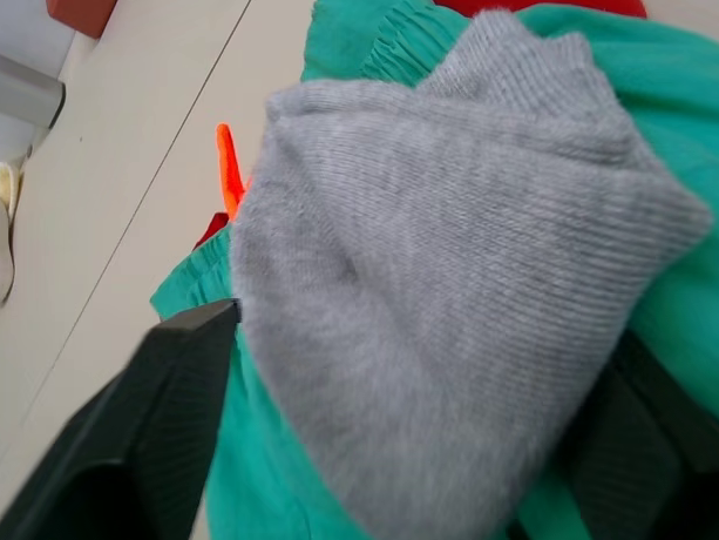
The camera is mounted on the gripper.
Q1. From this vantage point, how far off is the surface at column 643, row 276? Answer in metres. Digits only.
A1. 0.065

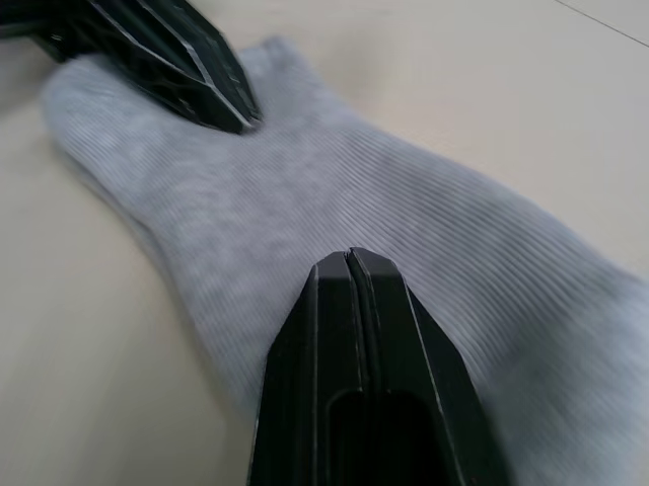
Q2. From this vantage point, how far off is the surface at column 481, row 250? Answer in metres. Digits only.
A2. 0.091

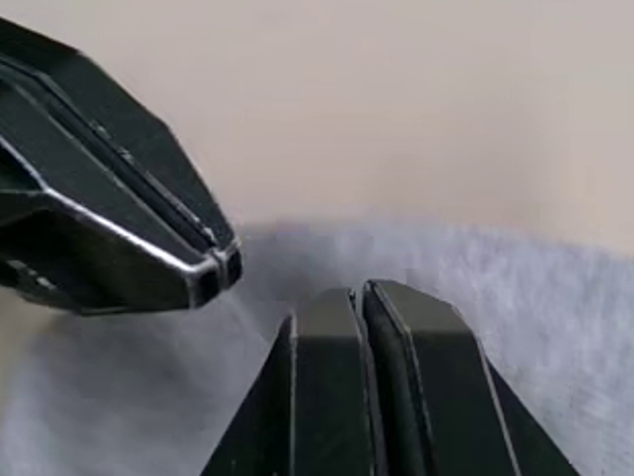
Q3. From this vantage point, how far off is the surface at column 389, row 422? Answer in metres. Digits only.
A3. 0.069

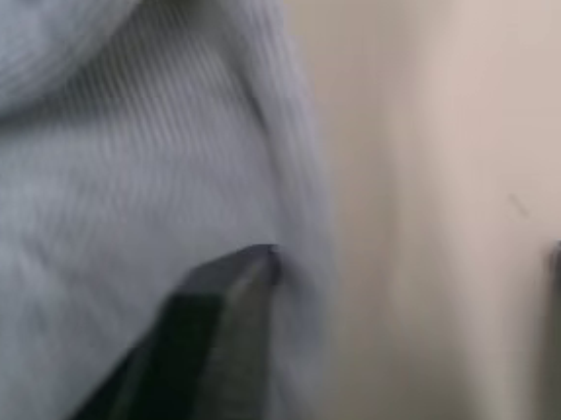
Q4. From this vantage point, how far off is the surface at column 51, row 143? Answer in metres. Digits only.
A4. 0.105

